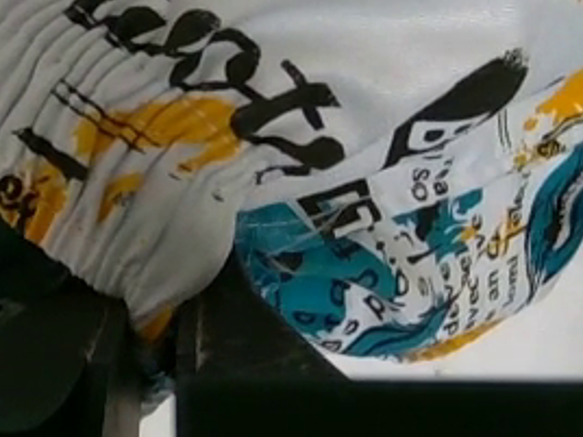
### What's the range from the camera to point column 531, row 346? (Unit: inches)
~15.0 in

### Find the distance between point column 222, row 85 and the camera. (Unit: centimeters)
~10.7 cm

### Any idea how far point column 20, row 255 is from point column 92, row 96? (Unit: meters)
~0.032 m

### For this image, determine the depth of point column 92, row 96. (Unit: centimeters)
~10.4 cm

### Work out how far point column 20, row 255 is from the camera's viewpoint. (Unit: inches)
~4.9 in

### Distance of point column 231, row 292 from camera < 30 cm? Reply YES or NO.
YES

